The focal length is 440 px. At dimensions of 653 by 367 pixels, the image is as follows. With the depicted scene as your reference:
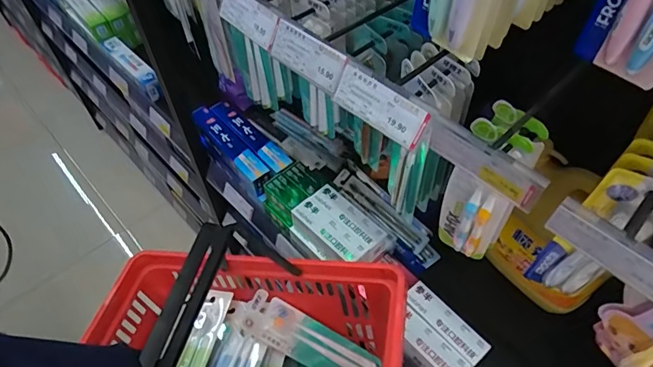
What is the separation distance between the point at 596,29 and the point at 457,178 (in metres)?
0.194

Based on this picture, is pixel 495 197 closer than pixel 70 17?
Yes

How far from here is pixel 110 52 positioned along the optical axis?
3.595 feet

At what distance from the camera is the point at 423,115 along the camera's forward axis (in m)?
0.377

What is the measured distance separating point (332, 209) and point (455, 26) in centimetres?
48.5

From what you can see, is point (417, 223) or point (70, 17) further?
point (70, 17)

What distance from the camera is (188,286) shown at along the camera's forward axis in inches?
18.82

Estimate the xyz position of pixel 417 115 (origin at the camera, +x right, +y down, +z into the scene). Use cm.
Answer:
(7.9, -5.9, 37.8)

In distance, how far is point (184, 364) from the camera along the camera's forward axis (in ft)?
2.038

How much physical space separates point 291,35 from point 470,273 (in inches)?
30.65

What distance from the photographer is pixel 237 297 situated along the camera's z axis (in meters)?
0.686

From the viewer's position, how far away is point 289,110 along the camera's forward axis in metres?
1.057

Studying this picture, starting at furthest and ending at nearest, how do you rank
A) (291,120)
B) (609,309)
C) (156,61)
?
(156,61)
(291,120)
(609,309)

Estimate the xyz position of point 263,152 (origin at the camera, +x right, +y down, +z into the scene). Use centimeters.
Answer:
(-12.0, -5.8, 83.3)

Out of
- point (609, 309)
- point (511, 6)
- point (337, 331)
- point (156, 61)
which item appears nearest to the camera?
point (511, 6)

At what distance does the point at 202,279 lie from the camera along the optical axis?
47.9 cm

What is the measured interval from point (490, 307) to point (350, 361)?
49.1 centimetres

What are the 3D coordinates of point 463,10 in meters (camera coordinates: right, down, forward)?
(0.095, -0.120, 0.303)

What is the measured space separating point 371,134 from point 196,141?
100.9 cm

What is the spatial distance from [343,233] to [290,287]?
0.143 meters

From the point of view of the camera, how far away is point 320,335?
665 mm

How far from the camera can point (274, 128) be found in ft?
3.365

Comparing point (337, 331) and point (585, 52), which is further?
point (337, 331)
